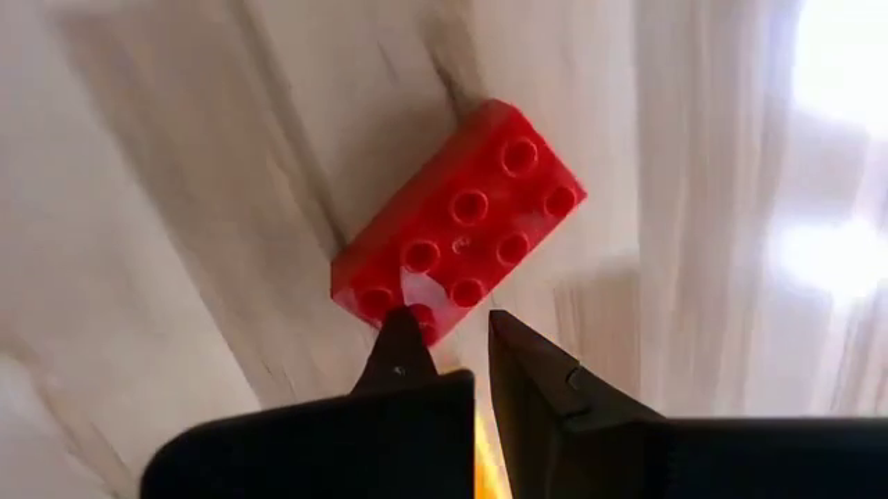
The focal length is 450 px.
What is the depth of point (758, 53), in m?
0.13
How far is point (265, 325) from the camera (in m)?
0.13
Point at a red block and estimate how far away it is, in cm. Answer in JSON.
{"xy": [494, 191], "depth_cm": 10.1}
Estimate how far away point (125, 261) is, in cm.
11.4
